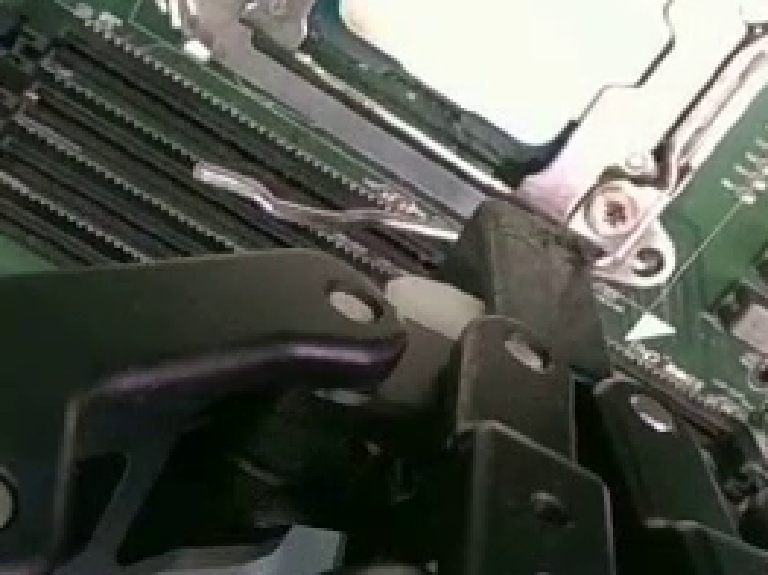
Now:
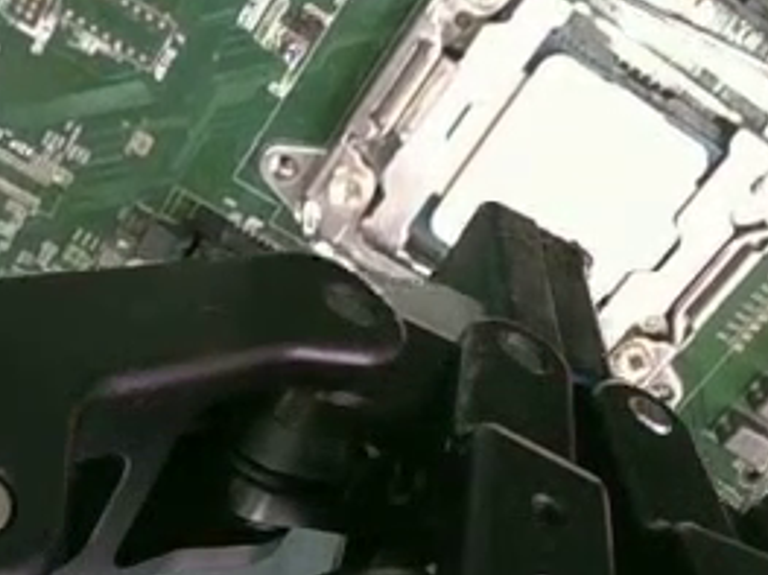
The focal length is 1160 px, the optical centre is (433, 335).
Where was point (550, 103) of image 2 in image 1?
out of view
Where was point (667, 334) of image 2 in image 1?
[655, 177]
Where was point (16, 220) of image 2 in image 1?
out of view
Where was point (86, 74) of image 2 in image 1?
out of view
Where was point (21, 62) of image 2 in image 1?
out of view
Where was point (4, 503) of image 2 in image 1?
on the gripper
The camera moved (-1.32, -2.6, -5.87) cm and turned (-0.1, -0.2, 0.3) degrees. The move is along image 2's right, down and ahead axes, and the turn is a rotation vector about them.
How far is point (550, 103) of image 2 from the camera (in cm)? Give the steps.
Same point in image 1: out of view, so can't triangulate
Depth ≈ 21.8 cm
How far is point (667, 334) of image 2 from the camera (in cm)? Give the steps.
Same point in image 1: (655, 177)
Lens distortion: small
Without the rotation = (655, 177) rotated by (0.1, 0.2, -0.3) degrees = (658, 174)
Shift in y = 174 - 334 = -160 px
Pixels from centre = 174 - 335 = -161 px
Depth = (focal length · move down - pixels from centre · move ahead) / shift = (1160 · (-2.6) - (-161) · (-5.87)) / (-160) = (-3016 - 945.07) / (-160) = -3961.07 / (-160) = 24.8 cm
